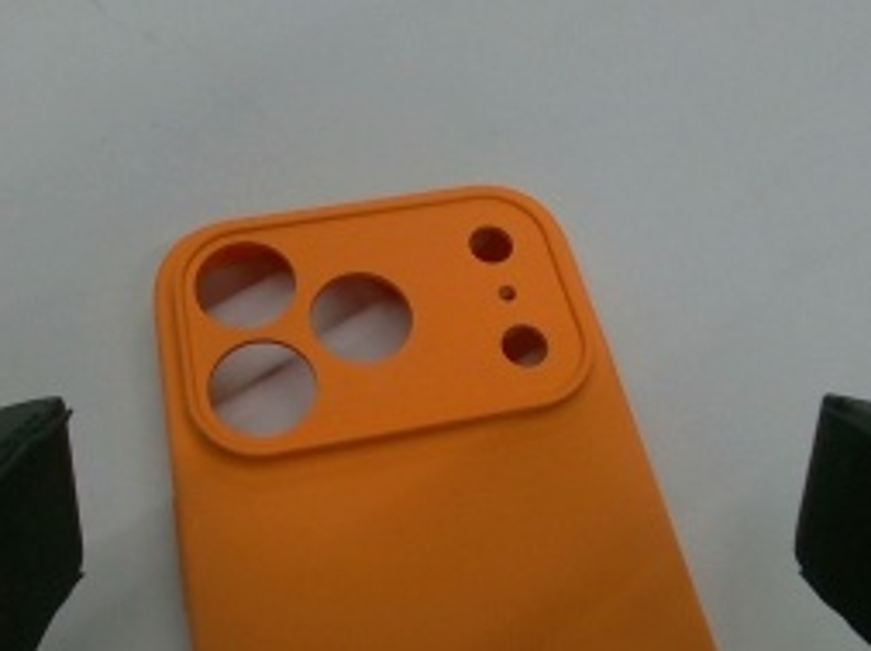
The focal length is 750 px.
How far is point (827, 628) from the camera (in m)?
0.123
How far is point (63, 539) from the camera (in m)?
0.086
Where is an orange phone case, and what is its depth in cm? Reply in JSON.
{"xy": [435, 535], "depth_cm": 11.5}
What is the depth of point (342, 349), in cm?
13.3
